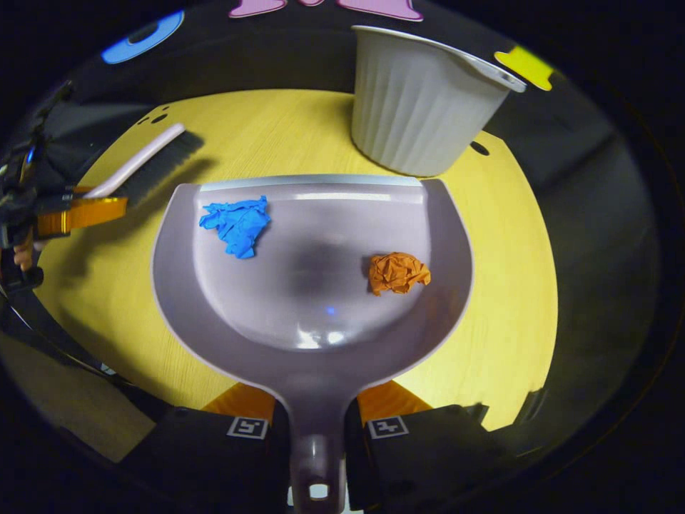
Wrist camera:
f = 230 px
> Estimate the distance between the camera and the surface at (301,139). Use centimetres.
Maybe 32 centimeters.
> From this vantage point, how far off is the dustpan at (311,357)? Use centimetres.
13 centimeters or so.
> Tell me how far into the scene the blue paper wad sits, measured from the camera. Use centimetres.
16 centimeters or so.
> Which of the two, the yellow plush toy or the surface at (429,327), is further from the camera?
I can't find the yellow plush toy in this picture.
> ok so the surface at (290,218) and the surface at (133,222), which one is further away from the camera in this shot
The surface at (133,222) is the more distant one.
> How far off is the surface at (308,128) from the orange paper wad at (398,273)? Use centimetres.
It comes to 33 centimeters.
